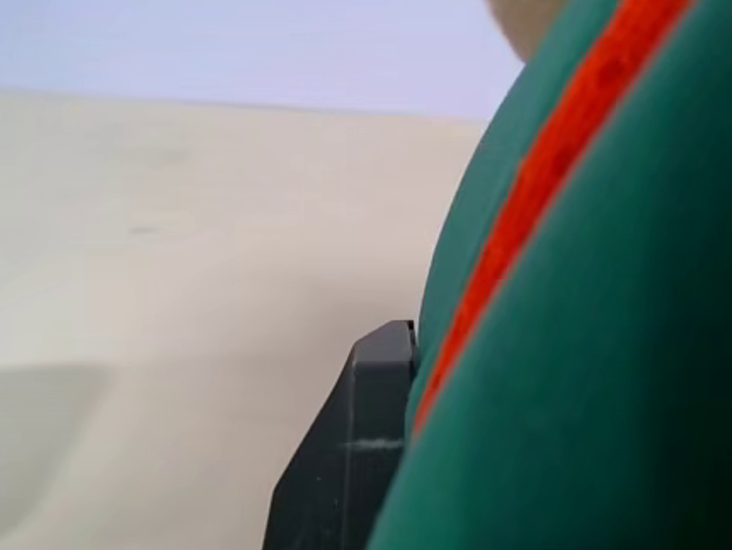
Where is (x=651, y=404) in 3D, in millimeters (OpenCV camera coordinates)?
(25, 11, 56)

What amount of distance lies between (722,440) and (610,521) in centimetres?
1.2

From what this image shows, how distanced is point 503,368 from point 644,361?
12mm

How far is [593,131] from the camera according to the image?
6.2cm

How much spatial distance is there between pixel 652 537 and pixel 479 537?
1.5cm

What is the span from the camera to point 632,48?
0.200 ft

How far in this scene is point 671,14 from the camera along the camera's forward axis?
0.06 metres

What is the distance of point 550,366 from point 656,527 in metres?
0.02

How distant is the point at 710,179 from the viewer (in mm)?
55

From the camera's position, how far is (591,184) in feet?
0.20

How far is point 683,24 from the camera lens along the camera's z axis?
58mm

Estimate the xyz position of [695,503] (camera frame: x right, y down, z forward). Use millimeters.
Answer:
(29, 20, 57)

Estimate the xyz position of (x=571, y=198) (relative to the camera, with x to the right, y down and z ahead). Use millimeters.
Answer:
(19, -7, 62)

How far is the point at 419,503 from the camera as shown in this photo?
0.06 metres

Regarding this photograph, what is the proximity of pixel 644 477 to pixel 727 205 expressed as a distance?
24 mm

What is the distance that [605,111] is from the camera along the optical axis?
6.2cm

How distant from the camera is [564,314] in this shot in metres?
0.06
